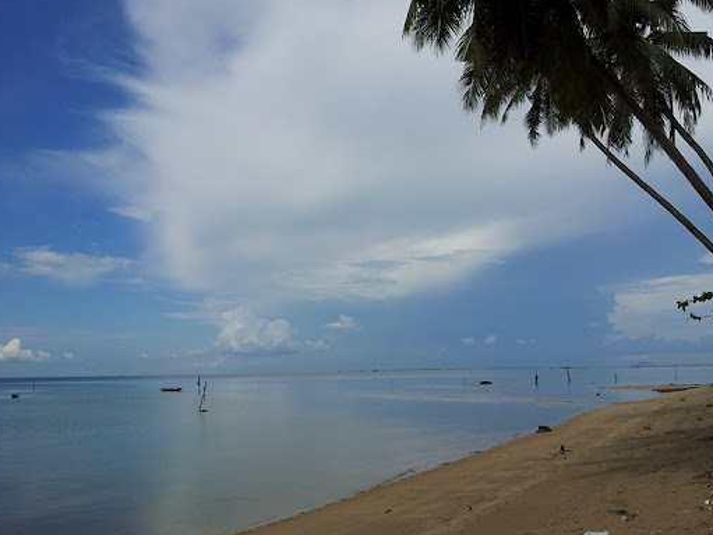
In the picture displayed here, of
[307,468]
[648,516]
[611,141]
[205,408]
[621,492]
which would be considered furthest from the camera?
[205,408]

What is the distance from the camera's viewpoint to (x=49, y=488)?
63.3 ft

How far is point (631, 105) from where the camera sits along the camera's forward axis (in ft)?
38.3

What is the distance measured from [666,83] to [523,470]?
1035 centimetres

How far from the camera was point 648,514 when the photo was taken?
7.94 m

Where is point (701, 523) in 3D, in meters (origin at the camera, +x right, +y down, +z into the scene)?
(3.92, 2.90, 7.05)

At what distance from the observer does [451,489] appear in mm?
14518

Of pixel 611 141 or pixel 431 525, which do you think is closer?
pixel 431 525

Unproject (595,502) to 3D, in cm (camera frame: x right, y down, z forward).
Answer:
(364, 356, 949)

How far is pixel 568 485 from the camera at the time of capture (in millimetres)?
11655

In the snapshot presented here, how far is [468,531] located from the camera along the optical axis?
936cm

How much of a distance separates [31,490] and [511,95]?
18.0 m

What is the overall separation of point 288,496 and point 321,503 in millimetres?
1425

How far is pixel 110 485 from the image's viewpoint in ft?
63.4

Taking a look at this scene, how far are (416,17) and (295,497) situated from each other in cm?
1188

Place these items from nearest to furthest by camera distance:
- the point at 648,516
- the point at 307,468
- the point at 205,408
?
1. the point at 648,516
2. the point at 307,468
3. the point at 205,408

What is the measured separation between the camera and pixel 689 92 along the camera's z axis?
48.4 feet

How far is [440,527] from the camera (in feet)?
34.4

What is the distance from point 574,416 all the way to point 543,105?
20685 millimetres

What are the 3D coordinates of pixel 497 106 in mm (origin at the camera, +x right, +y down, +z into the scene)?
(3511, -3993, 15282)

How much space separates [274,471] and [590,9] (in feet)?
53.9

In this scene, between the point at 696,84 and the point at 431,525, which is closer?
the point at 431,525

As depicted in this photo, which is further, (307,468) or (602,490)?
(307,468)
